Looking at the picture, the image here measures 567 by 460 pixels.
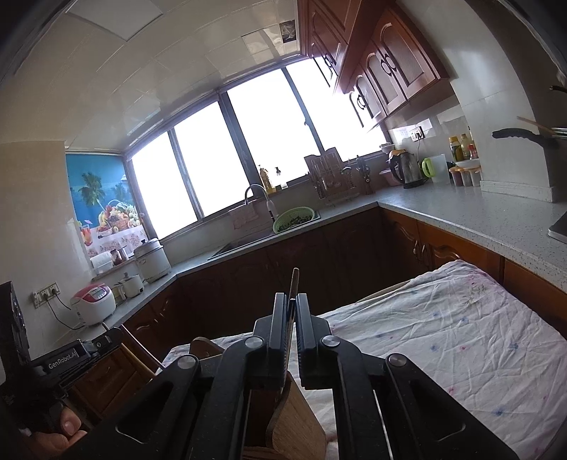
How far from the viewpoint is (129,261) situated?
4.996 ft

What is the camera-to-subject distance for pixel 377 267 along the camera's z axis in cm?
124.9

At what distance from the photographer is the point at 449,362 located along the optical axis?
0.656ft

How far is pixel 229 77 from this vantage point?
5.237 feet

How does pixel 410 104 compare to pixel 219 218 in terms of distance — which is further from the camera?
pixel 219 218

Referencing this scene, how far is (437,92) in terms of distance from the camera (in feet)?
2.082

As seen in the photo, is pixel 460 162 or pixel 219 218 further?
pixel 219 218

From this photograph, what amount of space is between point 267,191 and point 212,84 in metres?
1.257

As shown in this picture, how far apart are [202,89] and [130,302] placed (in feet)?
6.413

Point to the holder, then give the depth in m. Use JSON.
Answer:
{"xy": [293, 421], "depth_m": 0.129}

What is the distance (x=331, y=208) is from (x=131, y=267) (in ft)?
5.661

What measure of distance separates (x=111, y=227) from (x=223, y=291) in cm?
134.3

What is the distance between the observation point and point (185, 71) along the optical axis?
1197mm

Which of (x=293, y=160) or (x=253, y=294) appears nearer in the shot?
(x=253, y=294)

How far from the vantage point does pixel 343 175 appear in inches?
59.21

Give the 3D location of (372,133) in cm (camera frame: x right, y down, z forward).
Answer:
(76.3, -99.8, 170.1)

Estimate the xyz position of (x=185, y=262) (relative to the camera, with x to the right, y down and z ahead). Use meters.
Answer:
(-0.939, 0.174, 1.831)

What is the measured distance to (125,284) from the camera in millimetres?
1148
